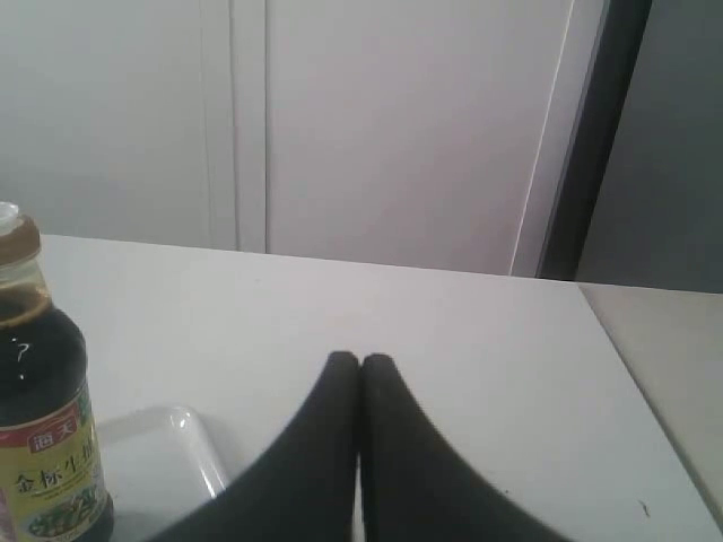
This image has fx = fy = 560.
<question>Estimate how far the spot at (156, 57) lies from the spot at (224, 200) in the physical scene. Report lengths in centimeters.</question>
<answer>25.9 cm</answer>
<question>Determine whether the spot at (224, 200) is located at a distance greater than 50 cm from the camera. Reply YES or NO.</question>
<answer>YES</answer>
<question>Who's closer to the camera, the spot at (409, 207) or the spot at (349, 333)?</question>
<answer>the spot at (349, 333)</answer>
